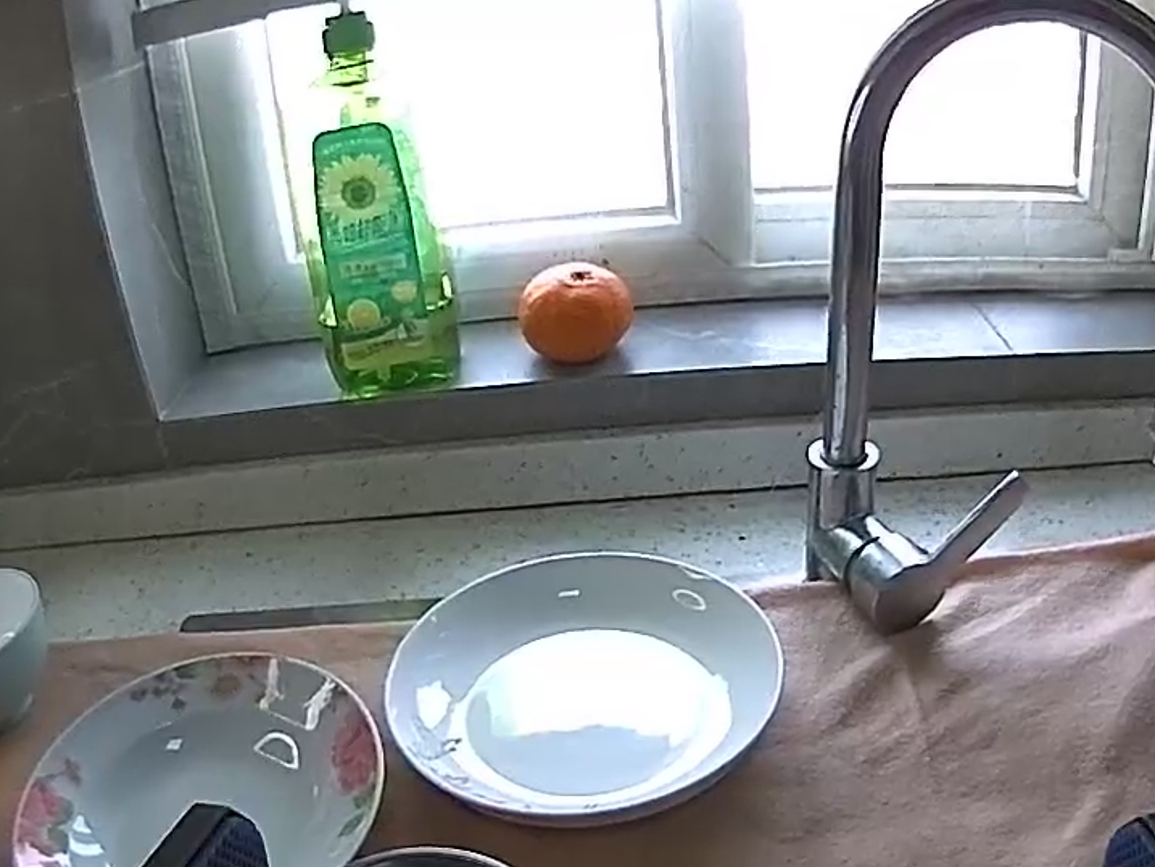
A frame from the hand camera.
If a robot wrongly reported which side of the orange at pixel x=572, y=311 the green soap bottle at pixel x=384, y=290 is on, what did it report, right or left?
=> right
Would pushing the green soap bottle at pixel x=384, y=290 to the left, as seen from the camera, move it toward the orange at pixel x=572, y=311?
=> no
